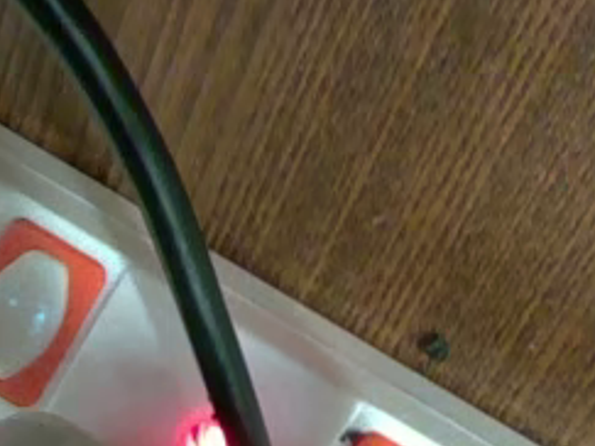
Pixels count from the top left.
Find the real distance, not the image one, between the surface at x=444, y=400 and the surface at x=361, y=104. 42 mm.
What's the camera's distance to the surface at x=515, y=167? 106 mm.
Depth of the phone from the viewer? Not visible.
